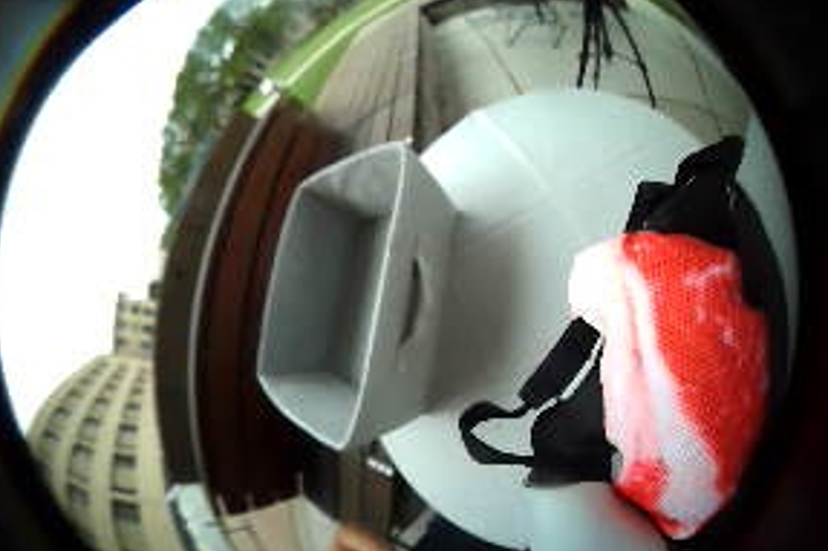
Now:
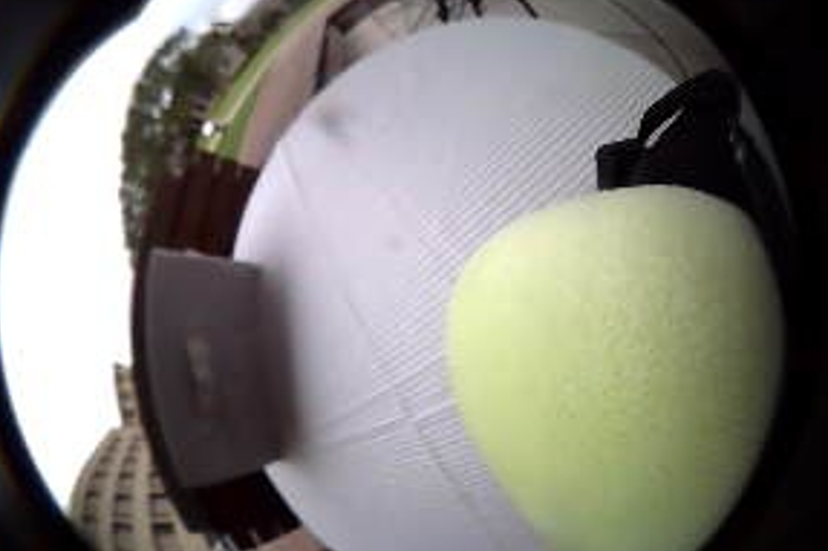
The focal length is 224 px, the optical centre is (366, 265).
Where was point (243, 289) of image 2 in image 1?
[455, 230]
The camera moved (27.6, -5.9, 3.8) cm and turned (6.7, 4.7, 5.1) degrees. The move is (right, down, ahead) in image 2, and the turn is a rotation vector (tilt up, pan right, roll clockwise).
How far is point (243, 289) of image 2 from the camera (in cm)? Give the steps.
In image 1: (455, 230)
Lens distortion: too large to triangulate
Estimated depth ≈ 29.3 cm
